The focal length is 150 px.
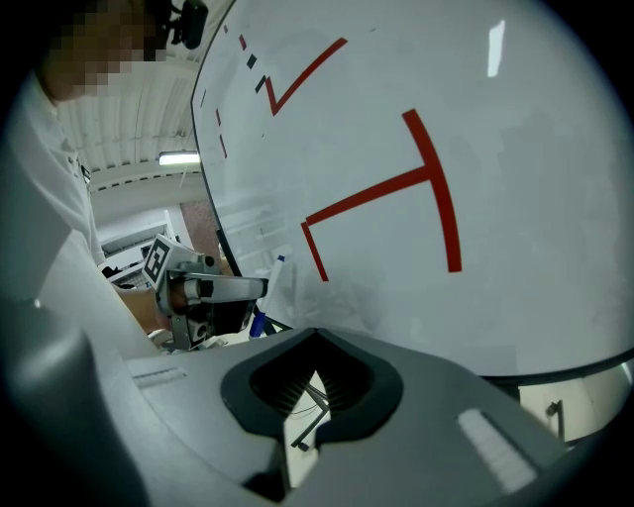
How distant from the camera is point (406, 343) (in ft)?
0.473

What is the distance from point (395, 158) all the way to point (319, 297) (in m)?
0.192

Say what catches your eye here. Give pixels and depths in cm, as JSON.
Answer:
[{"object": "marker", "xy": [269, 293], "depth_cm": 17.2}]

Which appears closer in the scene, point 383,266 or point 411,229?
point 411,229

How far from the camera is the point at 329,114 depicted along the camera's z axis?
0.106 meters

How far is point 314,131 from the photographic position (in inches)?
4.80

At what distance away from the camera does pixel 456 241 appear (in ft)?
0.280

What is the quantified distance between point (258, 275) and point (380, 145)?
346 millimetres

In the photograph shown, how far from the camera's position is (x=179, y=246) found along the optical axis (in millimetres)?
161

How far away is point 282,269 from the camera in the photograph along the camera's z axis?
0.256m

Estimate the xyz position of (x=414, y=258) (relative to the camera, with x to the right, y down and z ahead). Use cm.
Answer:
(8.0, 0.5, 11.1)

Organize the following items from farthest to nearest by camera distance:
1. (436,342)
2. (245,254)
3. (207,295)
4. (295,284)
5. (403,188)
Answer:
(245,254) > (295,284) > (207,295) > (436,342) > (403,188)

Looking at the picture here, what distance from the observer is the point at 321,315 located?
232 mm

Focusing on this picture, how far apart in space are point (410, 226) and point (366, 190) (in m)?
0.047

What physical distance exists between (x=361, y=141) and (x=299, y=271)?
18.2cm

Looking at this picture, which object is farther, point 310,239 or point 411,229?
point 310,239

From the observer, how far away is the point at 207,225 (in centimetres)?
393.1

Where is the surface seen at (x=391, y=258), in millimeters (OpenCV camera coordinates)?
(66, 5, 125)
